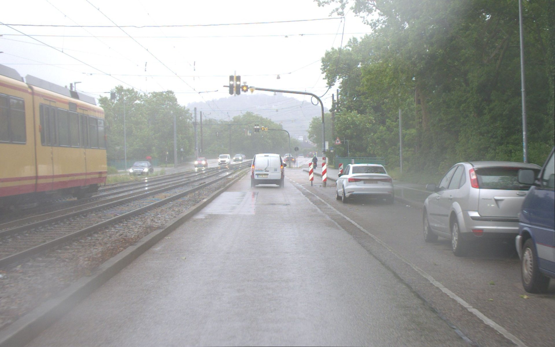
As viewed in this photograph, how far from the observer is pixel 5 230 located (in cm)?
2055

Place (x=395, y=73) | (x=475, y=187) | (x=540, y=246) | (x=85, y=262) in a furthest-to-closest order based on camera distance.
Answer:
(x=395, y=73) → (x=475, y=187) → (x=85, y=262) → (x=540, y=246)

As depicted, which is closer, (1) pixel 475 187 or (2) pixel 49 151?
(1) pixel 475 187

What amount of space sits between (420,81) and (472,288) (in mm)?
37331

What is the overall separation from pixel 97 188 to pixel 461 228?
74.1 feet

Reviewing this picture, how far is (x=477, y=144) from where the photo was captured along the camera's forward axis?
4086cm

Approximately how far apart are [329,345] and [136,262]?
6430 mm

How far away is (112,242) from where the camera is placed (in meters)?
17.5

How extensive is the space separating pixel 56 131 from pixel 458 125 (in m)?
22.7

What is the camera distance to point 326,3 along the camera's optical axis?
57.7 meters

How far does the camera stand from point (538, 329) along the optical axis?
29.5ft

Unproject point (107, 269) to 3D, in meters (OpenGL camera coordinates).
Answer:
(-2.06, -1.22, -12.18)

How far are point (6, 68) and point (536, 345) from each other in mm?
18274

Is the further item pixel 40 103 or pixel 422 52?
pixel 422 52

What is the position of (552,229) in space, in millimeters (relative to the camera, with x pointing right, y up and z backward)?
(3004, -642, -10760)

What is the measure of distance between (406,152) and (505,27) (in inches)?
1278

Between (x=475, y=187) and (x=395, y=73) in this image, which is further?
(x=395, y=73)

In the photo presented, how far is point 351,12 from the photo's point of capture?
193 feet

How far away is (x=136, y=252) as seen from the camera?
14582mm

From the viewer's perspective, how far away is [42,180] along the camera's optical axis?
26048mm

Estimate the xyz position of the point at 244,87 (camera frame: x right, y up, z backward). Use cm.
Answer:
(-184, 486, -5865)

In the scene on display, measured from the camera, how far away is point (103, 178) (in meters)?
35.3

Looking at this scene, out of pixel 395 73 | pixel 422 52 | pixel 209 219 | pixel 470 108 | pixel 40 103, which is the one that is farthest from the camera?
pixel 395 73
